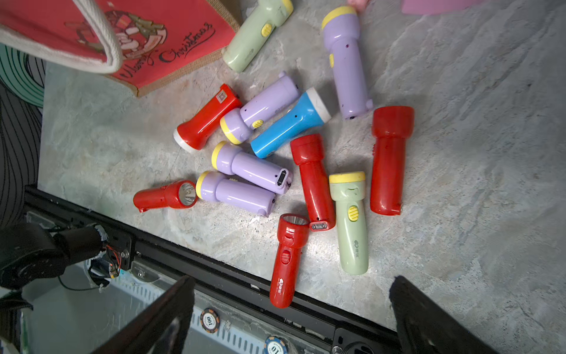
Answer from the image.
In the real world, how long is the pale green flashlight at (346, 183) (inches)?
4.7 in
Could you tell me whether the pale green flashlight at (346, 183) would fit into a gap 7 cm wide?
Yes
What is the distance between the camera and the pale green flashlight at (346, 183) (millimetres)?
244 mm
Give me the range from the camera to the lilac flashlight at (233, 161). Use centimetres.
29.7 cm
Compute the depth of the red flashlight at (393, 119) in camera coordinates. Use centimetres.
22.9 cm
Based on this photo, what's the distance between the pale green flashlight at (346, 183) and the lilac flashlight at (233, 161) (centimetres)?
16.6 cm
